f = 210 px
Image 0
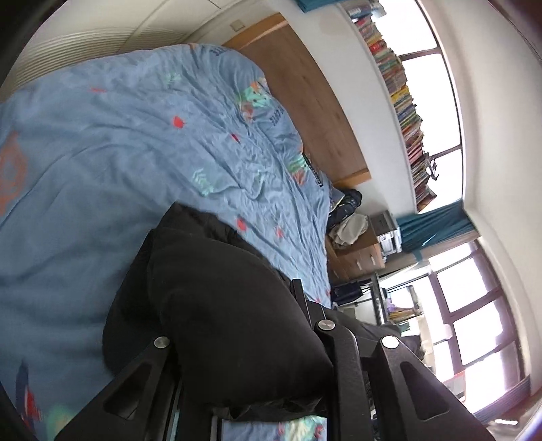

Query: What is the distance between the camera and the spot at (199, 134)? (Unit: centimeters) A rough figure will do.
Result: It's roughly 54 cm from the lens.
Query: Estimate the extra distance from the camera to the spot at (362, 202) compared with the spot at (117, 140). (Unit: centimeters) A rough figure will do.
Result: Roughly 172 cm farther from the camera.
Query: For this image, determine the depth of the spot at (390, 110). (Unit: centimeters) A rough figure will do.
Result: Approximately 133 cm.
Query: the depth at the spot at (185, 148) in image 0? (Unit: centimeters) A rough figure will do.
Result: Maybe 46 cm.
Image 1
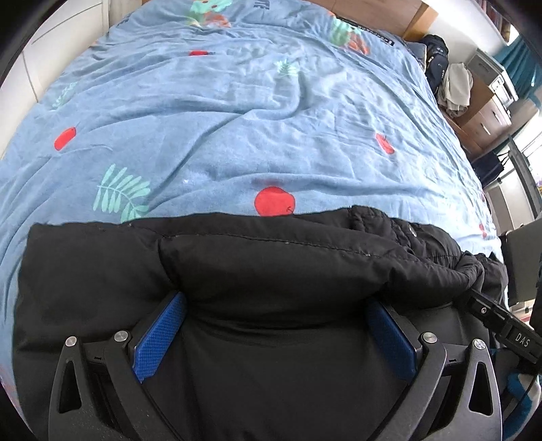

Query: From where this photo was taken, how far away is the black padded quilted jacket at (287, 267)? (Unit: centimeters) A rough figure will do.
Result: Estimated at 9 cm.
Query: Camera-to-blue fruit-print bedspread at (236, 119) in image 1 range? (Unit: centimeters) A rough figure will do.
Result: The camera is 24 cm from the blue fruit-print bedspread at (236, 119) in image 1.
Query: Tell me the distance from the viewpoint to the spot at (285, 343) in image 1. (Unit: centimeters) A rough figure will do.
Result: About 10 cm.
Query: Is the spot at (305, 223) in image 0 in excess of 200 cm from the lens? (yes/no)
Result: No.
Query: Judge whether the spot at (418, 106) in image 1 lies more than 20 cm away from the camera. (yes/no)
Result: Yes.
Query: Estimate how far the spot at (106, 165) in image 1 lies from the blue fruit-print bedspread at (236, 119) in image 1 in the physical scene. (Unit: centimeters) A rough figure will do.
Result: My estimate is 18 cm.
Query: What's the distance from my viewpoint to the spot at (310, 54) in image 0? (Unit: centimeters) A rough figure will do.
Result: It's 108 cm away.
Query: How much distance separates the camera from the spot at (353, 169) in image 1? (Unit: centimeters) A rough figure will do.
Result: It's roughly 25 cm from the lens.
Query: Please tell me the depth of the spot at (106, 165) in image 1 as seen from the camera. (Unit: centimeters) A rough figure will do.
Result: Looks like 18 cm.
